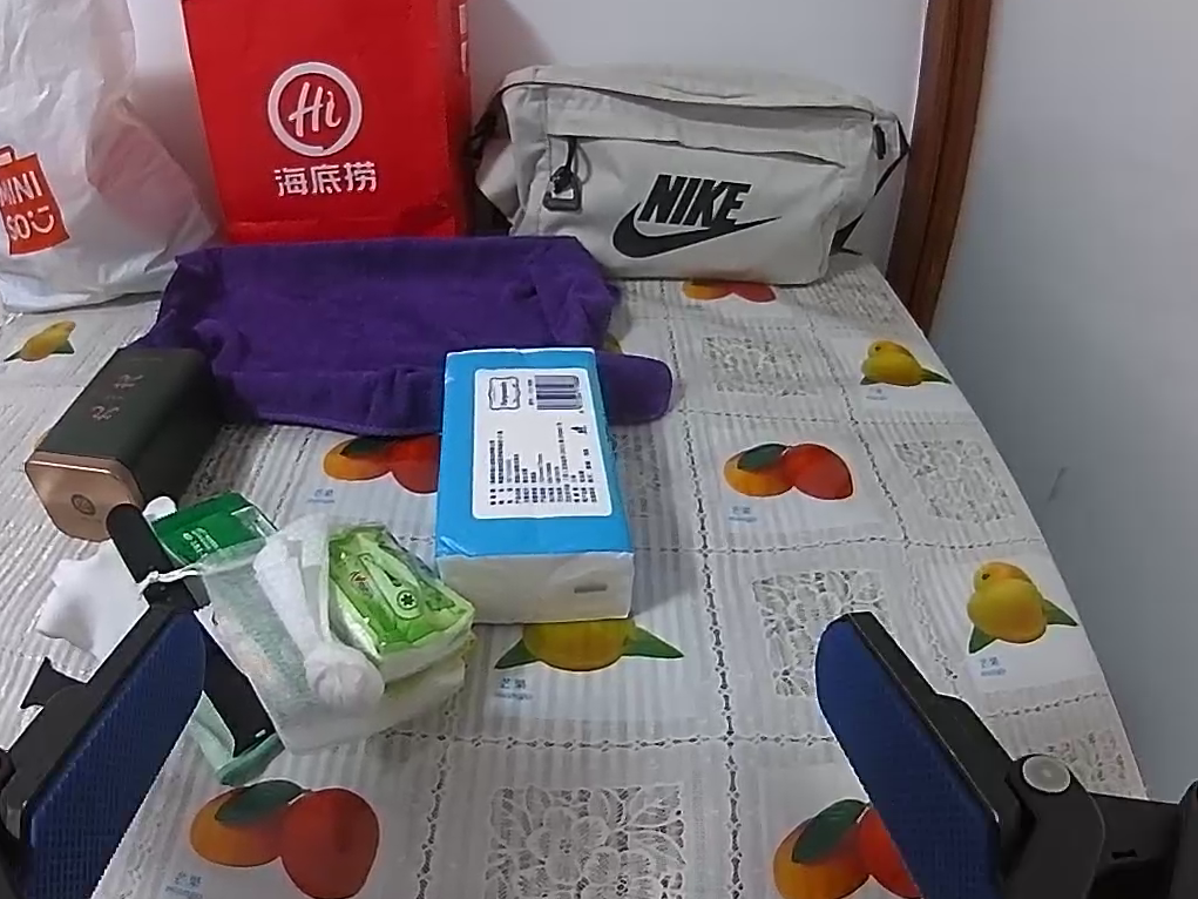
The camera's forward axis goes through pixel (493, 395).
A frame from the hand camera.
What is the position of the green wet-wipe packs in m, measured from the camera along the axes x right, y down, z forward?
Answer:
(-0.047, 0.083, 0.288)
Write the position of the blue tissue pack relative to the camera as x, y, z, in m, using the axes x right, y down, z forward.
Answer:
(0.010, 0.034, 0.345)
